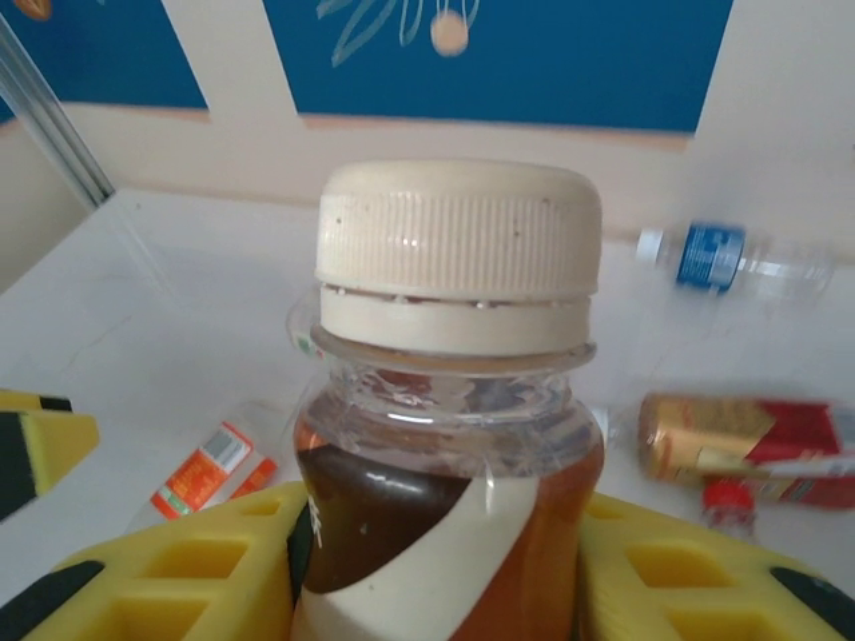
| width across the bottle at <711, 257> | 5.8 cm |
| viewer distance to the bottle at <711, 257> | 47.4 cm |
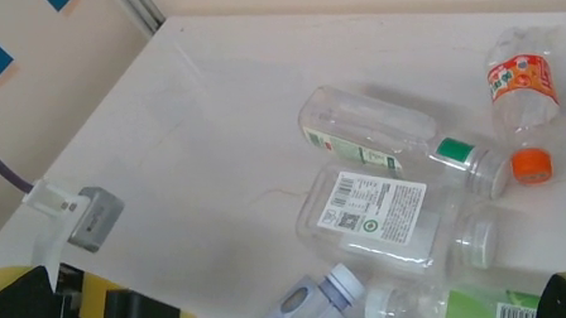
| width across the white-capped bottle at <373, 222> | 7.9 cm |
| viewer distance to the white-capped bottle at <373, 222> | 42.1 cm |
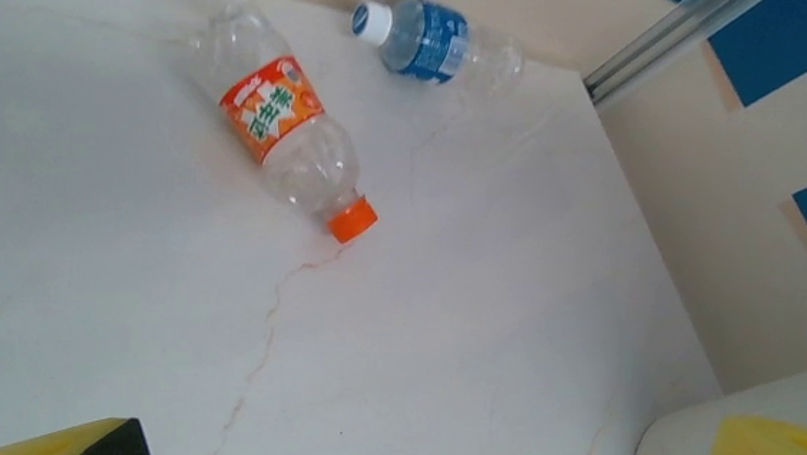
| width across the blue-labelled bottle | 6.1 cm |
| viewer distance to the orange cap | 34.6 cm |
